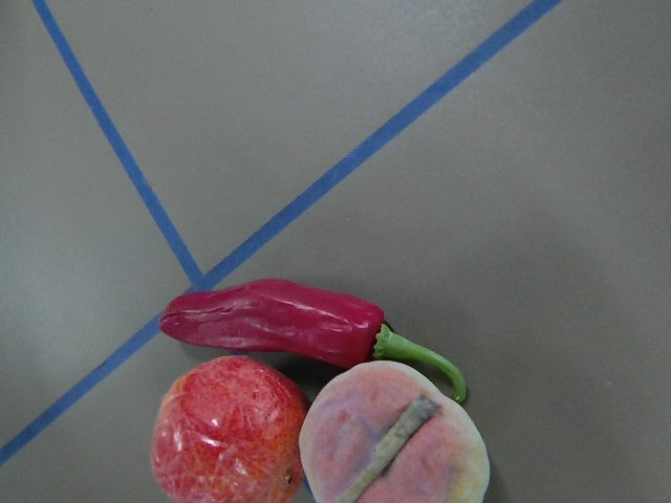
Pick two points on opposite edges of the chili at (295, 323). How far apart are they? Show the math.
Physical span: about 15.5 cm
Edges: (176, 298), (440, 355)
Span in pixels = sqrt((440 - 176)^2 + (355 - 298)^2) = 270 px
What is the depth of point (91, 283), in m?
0.338
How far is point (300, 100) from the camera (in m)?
0.293
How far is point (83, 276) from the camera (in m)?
0.341
